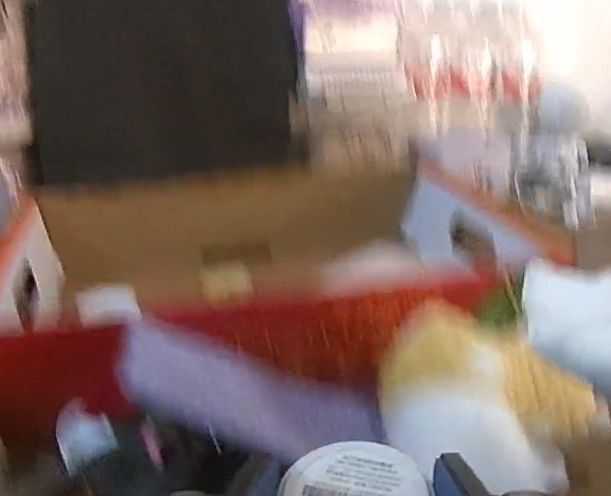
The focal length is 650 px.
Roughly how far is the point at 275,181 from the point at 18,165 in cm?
30.1

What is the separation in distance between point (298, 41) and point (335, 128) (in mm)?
100

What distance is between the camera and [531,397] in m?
0.260

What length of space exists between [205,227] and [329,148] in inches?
7.69

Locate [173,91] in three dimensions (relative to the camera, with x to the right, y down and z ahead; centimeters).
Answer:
(-13.2, -15.7, 62.3)

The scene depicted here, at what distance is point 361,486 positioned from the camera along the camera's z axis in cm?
13.3

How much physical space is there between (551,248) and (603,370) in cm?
21.5

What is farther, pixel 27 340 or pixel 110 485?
pixel 27 340

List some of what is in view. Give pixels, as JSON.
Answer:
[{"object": "purple cloth", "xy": [242, 391]}]

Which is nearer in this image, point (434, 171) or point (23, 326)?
point (23, 326)

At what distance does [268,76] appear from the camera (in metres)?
0.629

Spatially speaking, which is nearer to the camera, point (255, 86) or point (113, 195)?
point (113, 195)

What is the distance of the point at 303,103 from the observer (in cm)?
65.9

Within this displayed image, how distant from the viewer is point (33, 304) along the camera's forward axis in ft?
1.312

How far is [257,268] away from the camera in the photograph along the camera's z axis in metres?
0.521

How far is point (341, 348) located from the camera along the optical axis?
1.068 ft

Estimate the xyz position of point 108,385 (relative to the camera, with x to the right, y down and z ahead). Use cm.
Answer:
(-9.6, 6.4, 29.7)

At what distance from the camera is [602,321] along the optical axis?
183 mm
